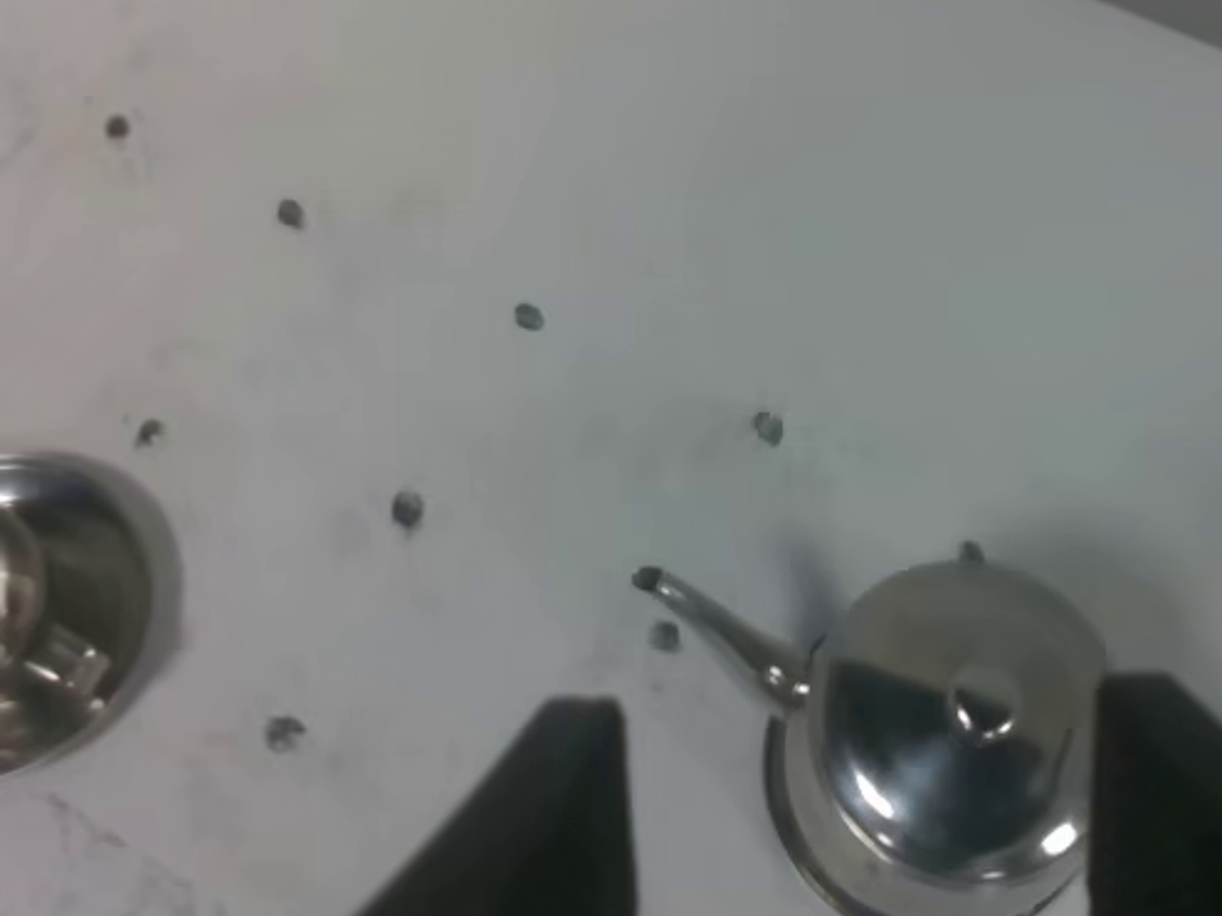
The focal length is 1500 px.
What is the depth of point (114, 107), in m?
0.502
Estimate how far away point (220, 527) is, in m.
0.450
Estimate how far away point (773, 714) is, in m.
0.433
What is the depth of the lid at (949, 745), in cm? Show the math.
True size ~ 7.0 cm
Edges: (935, 873), (971, 564)
Size in pixels = sqrt((971 - 935)**2 + (873 - 564)**2) = 311 px
Distance = focal length * true size / size in pixels = 1500 * 7.0 / 311 = 33.8 cm
